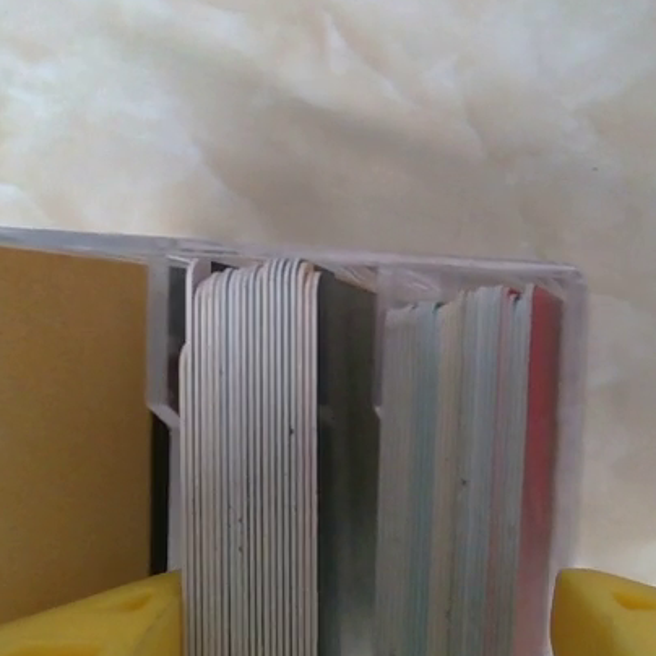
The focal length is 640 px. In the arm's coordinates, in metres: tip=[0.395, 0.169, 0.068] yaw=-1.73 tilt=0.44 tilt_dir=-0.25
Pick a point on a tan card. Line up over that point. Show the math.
Tan card: pixel (15, 450)
Spot straight below the gripper: (384, 600)
Offset right in the picture ~ -0.046 m
Offset up in the picture ~ 0.024 m
Picture right, in the arm's axes = (cos(yaw), sin(yaw)) = (cos(-1.73), sin(-1.73)) = (-0.159, -0.987)
Picture up, in the arm's axes = (-sin(yaw), cos(yaw)) = (0.987, -0.159)
Move = offset right * picture right + offset up * picture up = -0.046 * (-0.159, -0.987) + 0.024 * (0.987, -0.159) = (0.031, 0.042) m
New position = tip + move = (0.395, 0.169) + (0.031, 0.042) = (0.426, 0.211) m
Length of the move = sqrt(0.031**2 + 0.042**2) = 0.052 m
Lined up before the move (within 0.02 m)? 0.052 >= 0.02, so no
